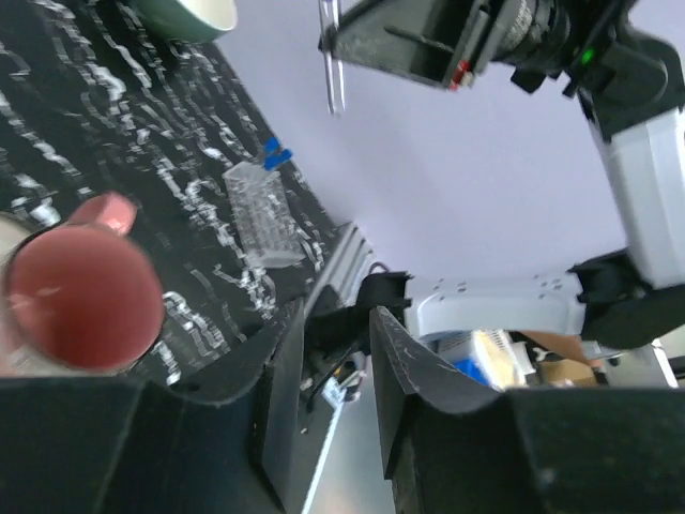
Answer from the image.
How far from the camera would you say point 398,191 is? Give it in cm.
Somewhere near 78.7 cm.
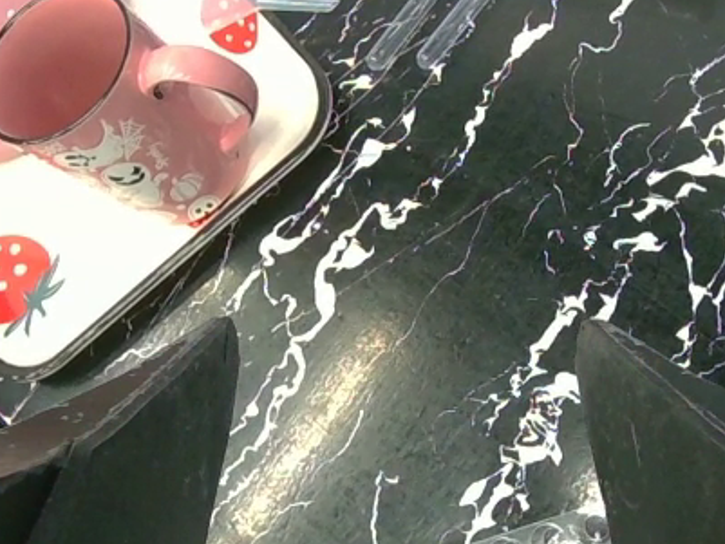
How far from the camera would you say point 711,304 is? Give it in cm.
Somewhere near 31.6 cm.
